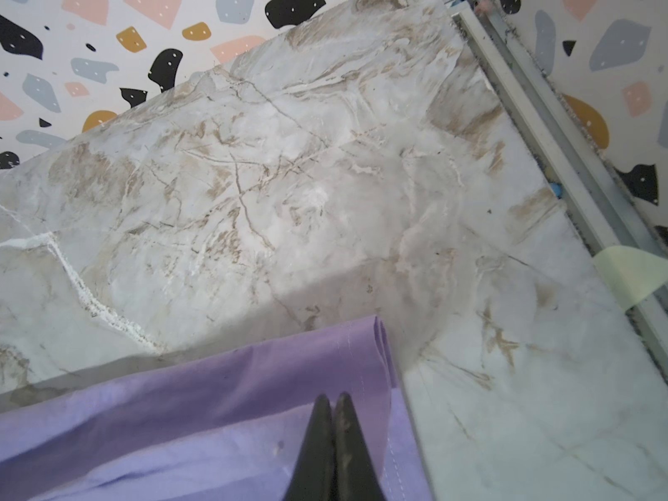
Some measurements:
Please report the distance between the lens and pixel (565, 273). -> It's 154 mm away.
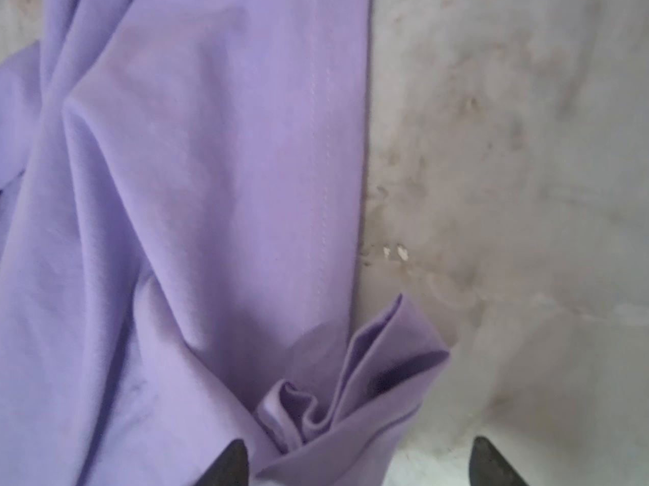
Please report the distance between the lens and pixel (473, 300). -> It's 101 mm away.
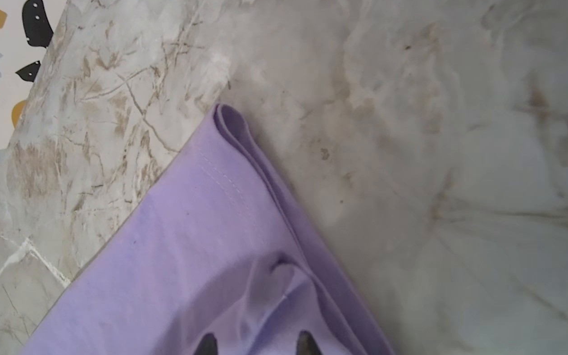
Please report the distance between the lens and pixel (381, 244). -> It's 118 mm away.
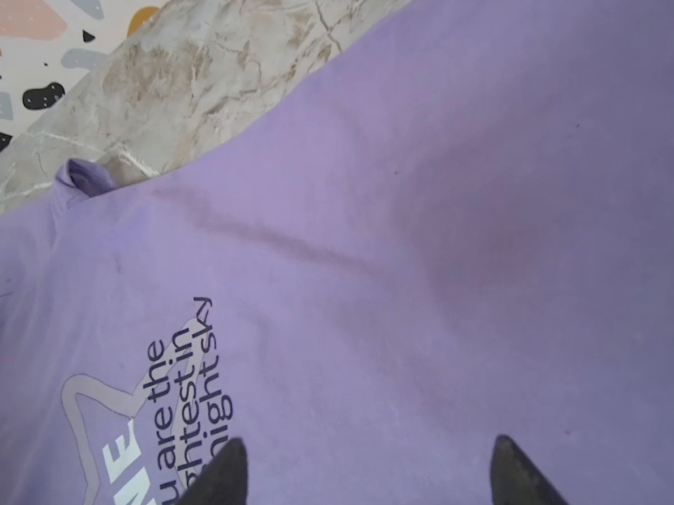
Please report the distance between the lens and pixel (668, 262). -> It's 142 mm away.
